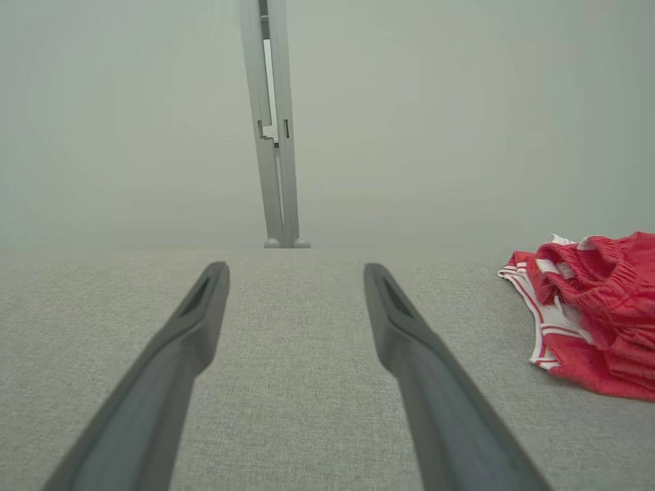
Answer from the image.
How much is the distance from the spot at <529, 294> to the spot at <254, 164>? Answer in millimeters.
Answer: about 539 mm
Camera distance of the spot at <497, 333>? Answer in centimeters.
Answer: about 30.9 cm
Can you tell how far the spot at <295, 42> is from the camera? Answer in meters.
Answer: about 0.596 m
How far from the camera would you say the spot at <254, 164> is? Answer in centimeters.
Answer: about 70.0 cm
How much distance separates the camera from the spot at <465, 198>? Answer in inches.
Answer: about 28.3 in
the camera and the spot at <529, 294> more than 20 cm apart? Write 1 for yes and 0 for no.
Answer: 1
